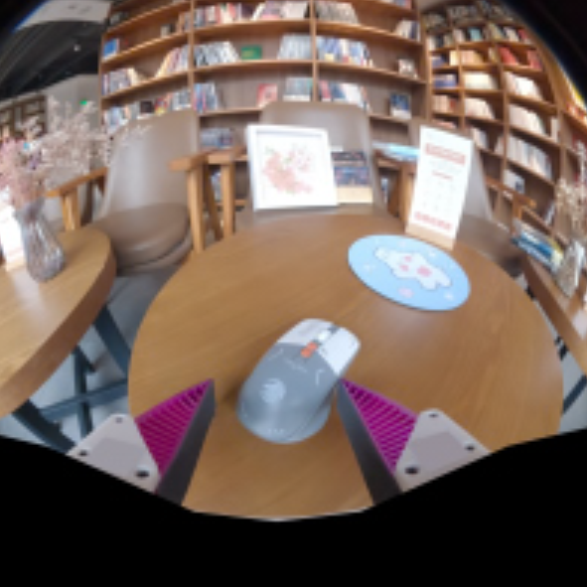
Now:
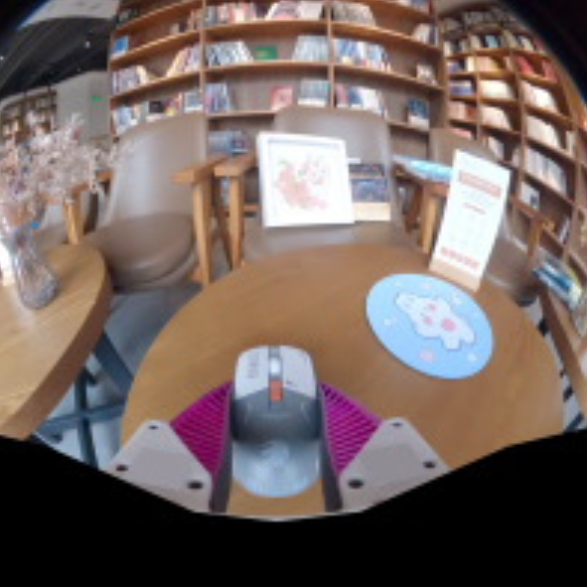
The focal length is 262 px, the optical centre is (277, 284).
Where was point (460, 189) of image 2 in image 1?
[428, 159]
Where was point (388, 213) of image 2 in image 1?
[370, 196]
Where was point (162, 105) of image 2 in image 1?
[152, 105]
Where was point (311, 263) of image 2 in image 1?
[298, 228]
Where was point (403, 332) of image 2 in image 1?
[382, 275]
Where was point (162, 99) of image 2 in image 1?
[152, 99]
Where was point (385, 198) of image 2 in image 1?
[367, 182]
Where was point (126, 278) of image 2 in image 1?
[127, 259]
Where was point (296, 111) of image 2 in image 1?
[281, 105]
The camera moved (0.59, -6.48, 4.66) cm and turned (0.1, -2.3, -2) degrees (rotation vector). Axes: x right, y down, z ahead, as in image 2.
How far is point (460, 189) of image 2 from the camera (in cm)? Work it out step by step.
Same point in image 1: (428, 159)
Lens distortion: too large to triangulate
Estimated depth ~ 31.4 cm
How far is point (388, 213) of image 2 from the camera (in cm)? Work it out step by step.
Same point in image 1: (370, 196)
Lens distortion: too large to triangulate
Estimated depth ~ 80.5 cm
